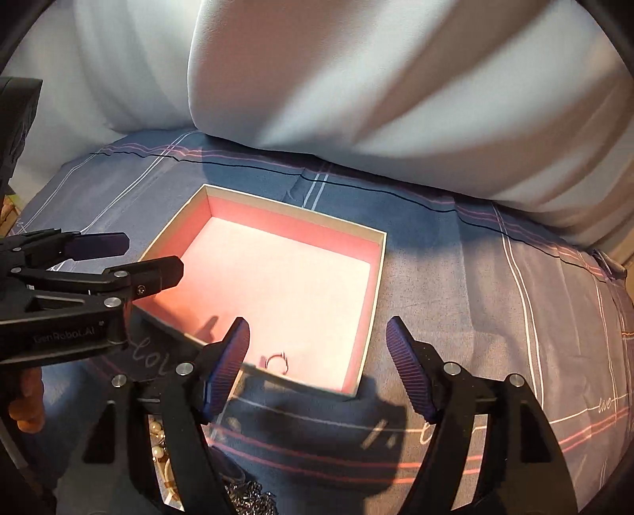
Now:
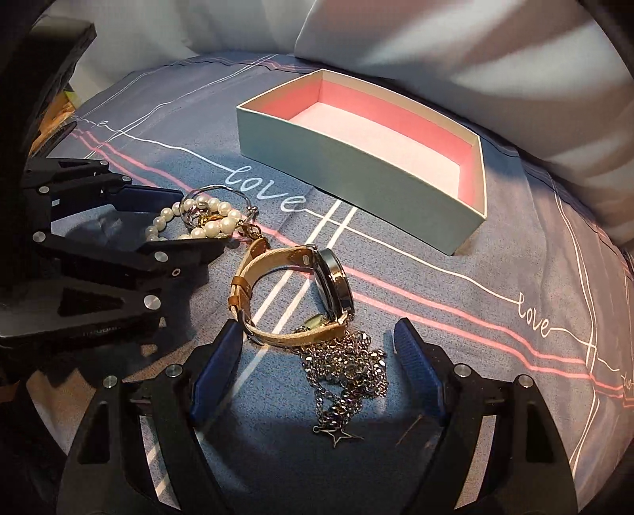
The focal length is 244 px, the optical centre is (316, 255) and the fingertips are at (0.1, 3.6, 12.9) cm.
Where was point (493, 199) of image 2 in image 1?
[408, 301]
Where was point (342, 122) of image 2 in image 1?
[234, 247]
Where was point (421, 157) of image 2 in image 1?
[319, 272]
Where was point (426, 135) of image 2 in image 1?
[325, 241]
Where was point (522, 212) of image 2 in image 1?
[447, 306]
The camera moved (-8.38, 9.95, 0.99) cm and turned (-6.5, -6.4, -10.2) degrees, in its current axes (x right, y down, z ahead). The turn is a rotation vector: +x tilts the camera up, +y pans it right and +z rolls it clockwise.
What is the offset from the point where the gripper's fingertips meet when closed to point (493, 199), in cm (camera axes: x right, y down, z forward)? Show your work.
Same point in image 1: (408, 301)
Lens distortion: too large to triangulate
Depth by eye ≈ 21.0 cm
Right of the camera ≈ 19.4 cm
Down from the camera ≈ -6.2 cm
From the fingertips = (right, down, depth) - fingertips = (19.4, -6.2, 21.0) - (0.1, 3.6, 12.9) = (19.3, -9.8, 8.1) cm
Between the fingers? no
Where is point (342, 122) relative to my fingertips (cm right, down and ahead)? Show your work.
Same point in image 1: (234, 247)
Lens distortion: too large to triangulate
Depth by eye ≈ 24.5 cm
Right of the camera ≈ 2.9 cm
Down from the camera ≈ -15.1 cm
From the fingertips = (right, down, depth) - fingertips = (2.9, -15.1, 24.5) - (0.1, 3.6, 12.9) = (2.8, -18.7, 11.6) cm
Between the fingers? no
